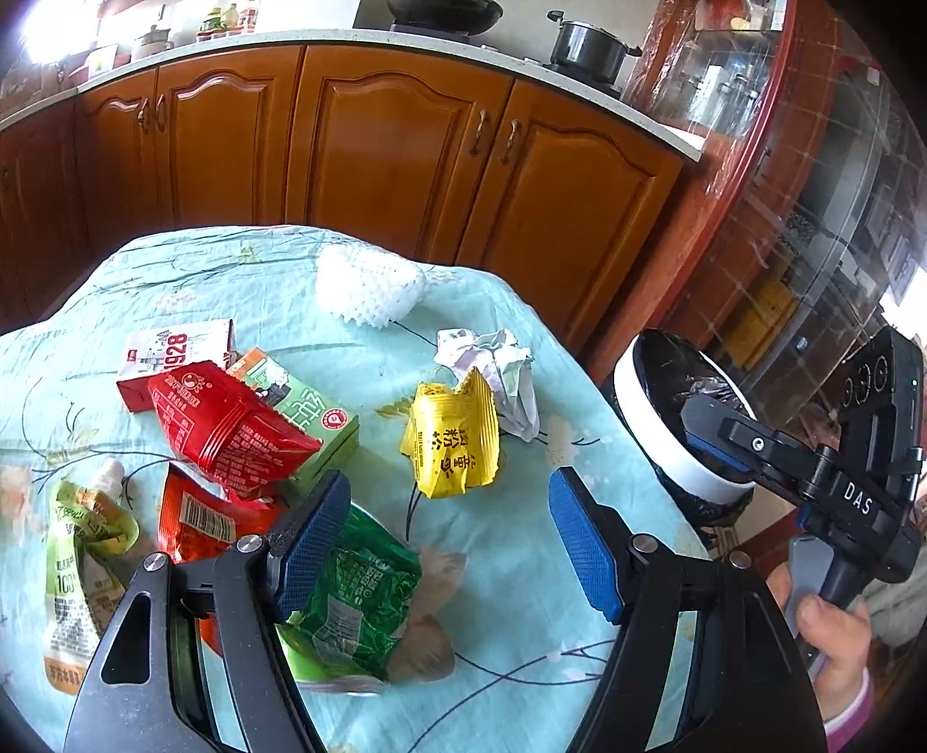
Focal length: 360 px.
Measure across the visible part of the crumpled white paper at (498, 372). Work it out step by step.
Physical span ≈ 7.6 cm
Endpoints: (455, 328), (537, 411)
Apparent span = sqrt((537 - 455)^2 + (411 - 328)^2) = 117 px
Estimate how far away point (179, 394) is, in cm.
11.6
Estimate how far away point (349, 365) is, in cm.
24.7
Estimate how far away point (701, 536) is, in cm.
23.4
